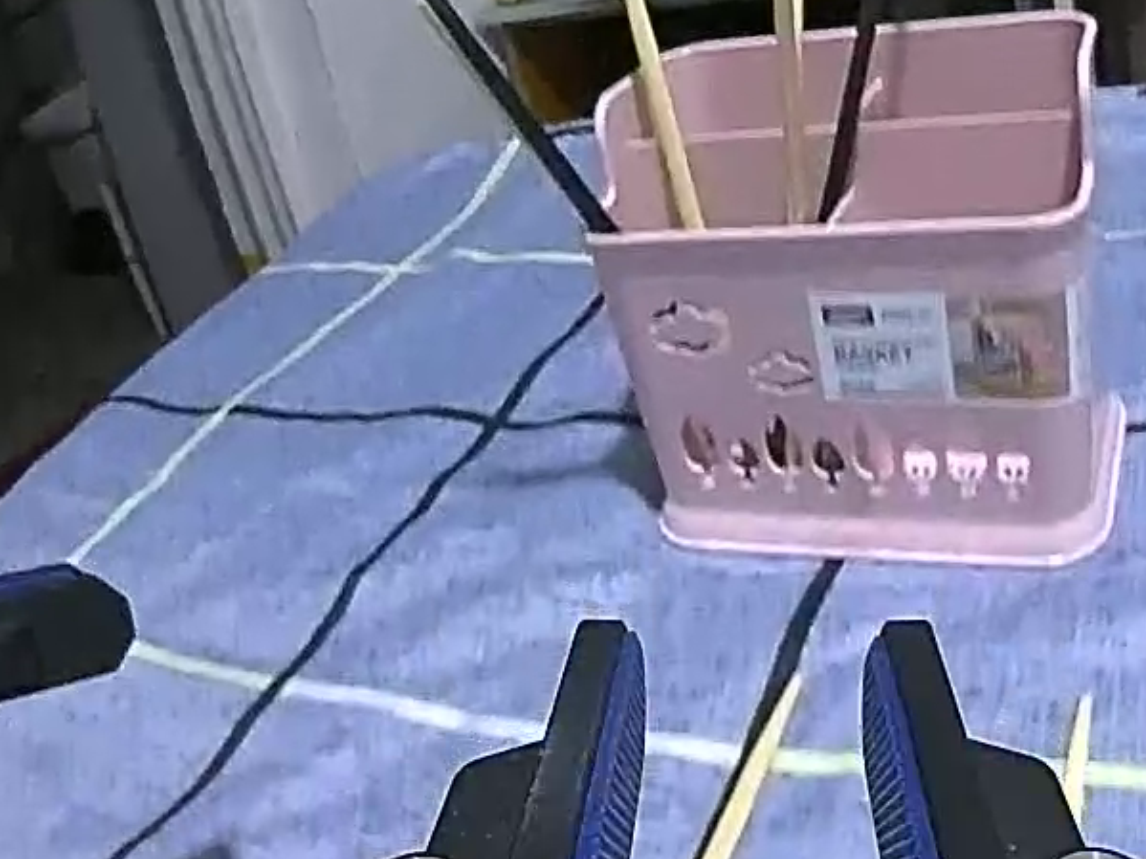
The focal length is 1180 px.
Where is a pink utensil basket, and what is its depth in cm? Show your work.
Pixel: (873, 379)
Endpoints: (613, 323), (1088, 285)
Size in pixels = sqrt((1088 - 613)^2 + (323 - 285)^2) = 477 px
Actual size: about 13.9 cm
Distance from the camera = focal length * actual size / size in pixels = 1180 * 13.9 / 477 = 34.4 cm
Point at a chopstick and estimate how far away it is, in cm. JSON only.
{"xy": [651, 67], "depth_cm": 36.5}
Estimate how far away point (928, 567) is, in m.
0.345
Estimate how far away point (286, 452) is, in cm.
48.7
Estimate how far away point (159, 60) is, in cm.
173.1
